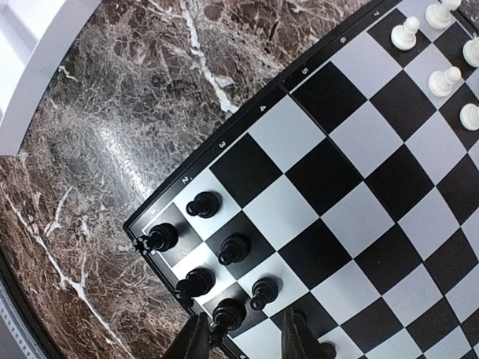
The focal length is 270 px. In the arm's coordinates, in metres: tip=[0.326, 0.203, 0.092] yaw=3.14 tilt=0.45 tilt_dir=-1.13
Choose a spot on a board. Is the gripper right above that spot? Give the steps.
Board: at (362, 193)
Going straight down, the gripper lands at: (266, 273)
Offset right in the picture ≈ 0.054 m
Offset up in the picture ≈ 0.047 m
Picture right, in the arm's axes = (cos(yaw), sin(yaw)) = (cos(3.14), sin(3.14)) = (-1.000, 0.002)
Picture up, in the arm's axes = (-sin(yaw), cos(yaw)) = (-0.002, -1.000)
Move = offset right * picture right + offset up * picture up = 0.054 * (-1.000, 0.002) + 0.047 * (-0.002, -1.000) = (-0.054, -0.047) m
Goal = tip + move = (0.326, 0.203) + (-0.054, -0.047) = (0.272, 0.156) m
Length of the move = sqrt((-0.054)^2 + (-0.047)^2) = 0.072 m
Lined up (within 0.02 m)? 0.072 >= 0.02, so no
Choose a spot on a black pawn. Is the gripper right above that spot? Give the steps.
Black pawn: at (205, 205)
Going straight down, the gripper lands at: (266, 273)
Offset right in the picture ≈ -0.034 m
Offset up in the picture ≈ 0.041 m
Picture right, in the arm's axes = (cos(yaw), sin(yaw)) = (cos(3.14), sin(3.14)) = (-1.000, 0.002)
Picture up, in the arm's axes = (-sin(yaw), cos(yaw)) = (-0.002, -1.000)
Move = offset right * picture right + offset up * picture up = -0.034 * (-1.000, 0.002) + 0.041 * (-0.002, -1.000) = (0.034, -0.041) m
Goal = tip + move = (0.326, 0.203) + (0.034, -0.041) = (0.360, 0.162) m
Length of the move = sqrt(0.034^2 + (-0.041)^2) = 0.053 m
Lined up (within 0.02 m)? 0.053 >= 0.02, so no
